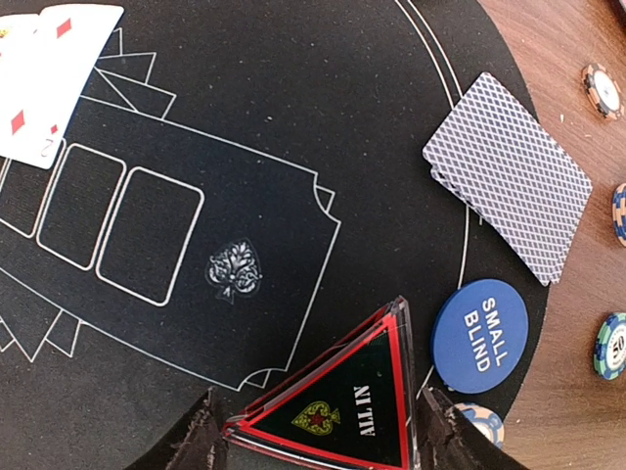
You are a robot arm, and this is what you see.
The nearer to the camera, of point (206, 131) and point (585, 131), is point (206, 131).
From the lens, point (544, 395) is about 129 mm away.
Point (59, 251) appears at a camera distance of 107 mm.
